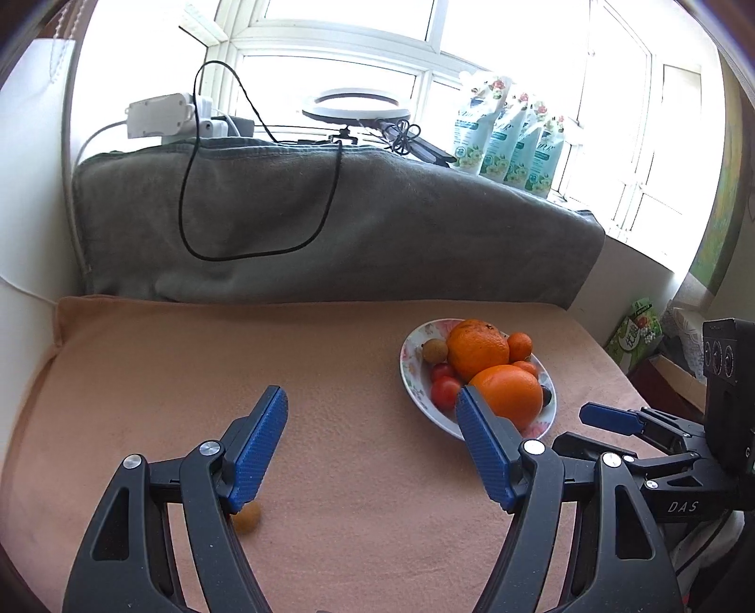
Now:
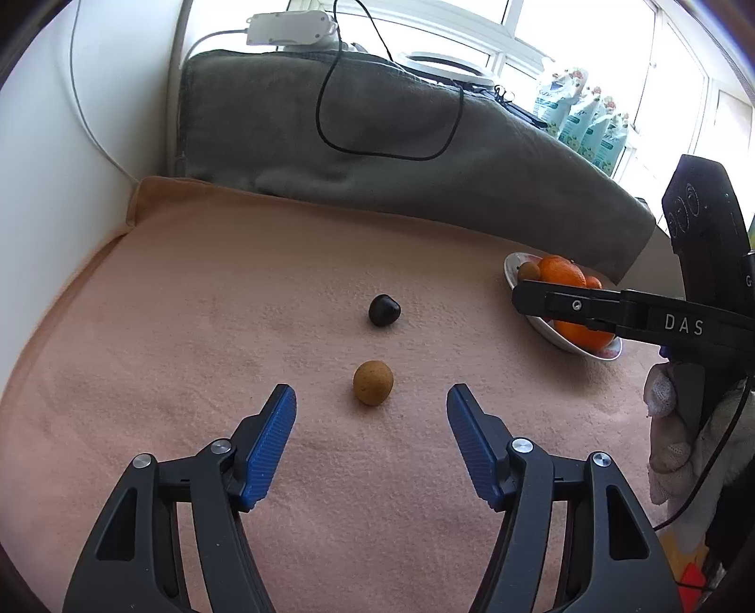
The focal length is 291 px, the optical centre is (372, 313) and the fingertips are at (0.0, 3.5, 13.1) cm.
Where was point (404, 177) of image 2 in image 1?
[282, 269]
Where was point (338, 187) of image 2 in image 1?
[224, 287]
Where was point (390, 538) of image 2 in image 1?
out of view
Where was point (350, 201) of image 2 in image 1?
[237, 299]
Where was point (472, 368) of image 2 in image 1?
[350, 485]
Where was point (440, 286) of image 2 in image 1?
[327, 389]
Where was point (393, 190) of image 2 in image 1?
[276, 283]
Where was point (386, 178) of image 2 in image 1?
[267, 272]
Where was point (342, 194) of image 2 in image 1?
[228, 294]
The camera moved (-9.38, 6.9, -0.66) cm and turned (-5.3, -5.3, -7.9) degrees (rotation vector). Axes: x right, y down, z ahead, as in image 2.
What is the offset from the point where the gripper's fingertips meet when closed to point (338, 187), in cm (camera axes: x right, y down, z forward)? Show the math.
Match in image 1: (224, 287)
Lens distortion: too large to triangulate
Depth: about 31.9 cm
Right of the camera: about -4.0 cm
Down from the camera: about -14.9 cm
From the fingertips = (right, down, depth) - fingertips = (-4.0, -14.9, 31.9) - (0.0, 3.5, 13.1) = (-4.0, -18.4, 18.8) cm
Is that point where the fingertips would close? no
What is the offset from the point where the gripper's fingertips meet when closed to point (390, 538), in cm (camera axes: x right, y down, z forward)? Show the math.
Match in image 1: out of view, so can't triangulate
Depth: about 11.2 cm
Right of the camera: about 0.9 cm
Down from the camera: about 11.2 cm
From the fingertips = (right, down, depth) - fingertips = (0.9, 11.2, 11.2) - (0.0, 3.5, 13.1) = (0.9, 7.7, -1.9) cm
Is that point where the fingertips would close? no
